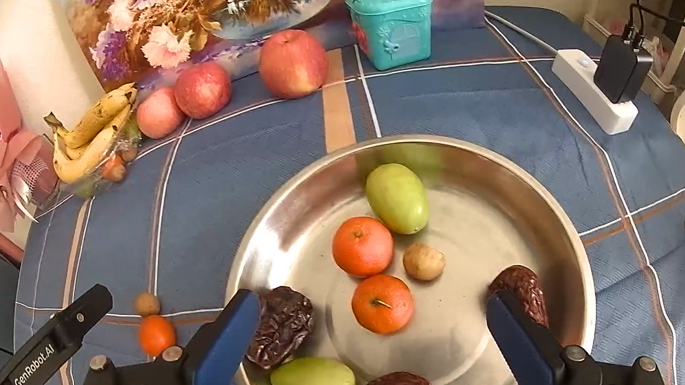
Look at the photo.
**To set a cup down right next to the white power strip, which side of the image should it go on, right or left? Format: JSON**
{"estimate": "right"}

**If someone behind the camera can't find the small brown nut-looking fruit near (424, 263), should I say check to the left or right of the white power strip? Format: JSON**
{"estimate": "left"}

